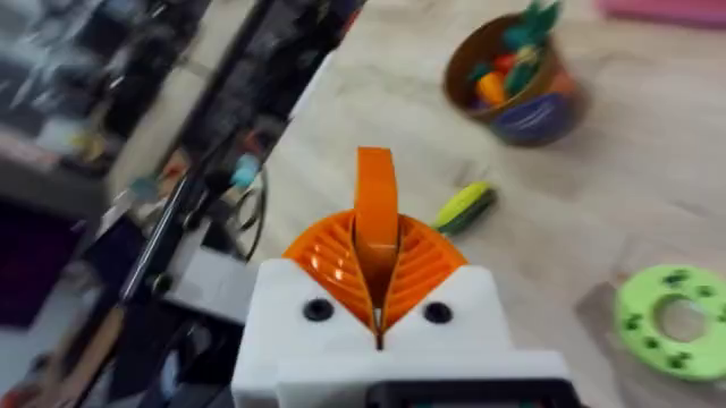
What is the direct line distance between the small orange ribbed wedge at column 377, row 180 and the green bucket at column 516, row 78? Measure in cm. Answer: Just about 32.7 centimetres.
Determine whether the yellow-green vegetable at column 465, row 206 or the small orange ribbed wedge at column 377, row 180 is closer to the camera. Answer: The small orange ribbed wedge is nearer the lens.
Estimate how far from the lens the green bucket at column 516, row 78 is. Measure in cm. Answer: Estimated at 44.6 centimetres.
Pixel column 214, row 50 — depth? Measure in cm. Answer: Around 206.8 centimetres.
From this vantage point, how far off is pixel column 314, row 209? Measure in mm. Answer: 768 millimetres from the camera.
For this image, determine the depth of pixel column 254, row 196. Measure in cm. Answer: About 94.4 centimetres.
